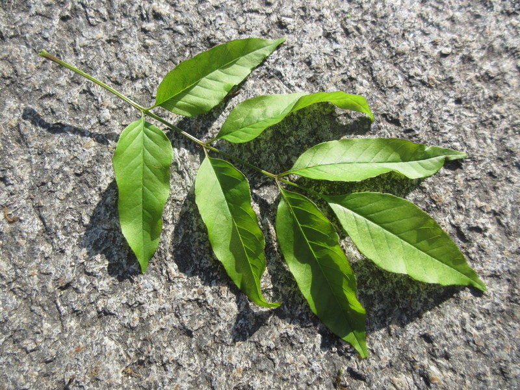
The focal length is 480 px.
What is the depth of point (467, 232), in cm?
24.6
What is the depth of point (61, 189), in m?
0.25
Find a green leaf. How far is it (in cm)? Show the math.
Position in the image: (370, 159)
Edge pixels: (282, 173), (467, 155)
Size in pixels = sqrt((467 - 282)**2 + (173 - 155)**2) = 186 px
Real size ~ 9.1 cm
Depth = focal length * real size / size in pixels = 480 * 9.1 / 186 = 23.5 cm
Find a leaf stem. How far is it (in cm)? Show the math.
Position in the image: (152, 114)
Edge pixels: (41, 52), (285, 181)
Size in pixels = sqrt((285 - 41)**2 + (181 - 52)**2) = 276 px
Real size ~ 14.3 cm
Depth = focal length * real size / size in pixels = 480 * 14.3 / 276 = 24.9 cm
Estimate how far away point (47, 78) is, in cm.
25.5
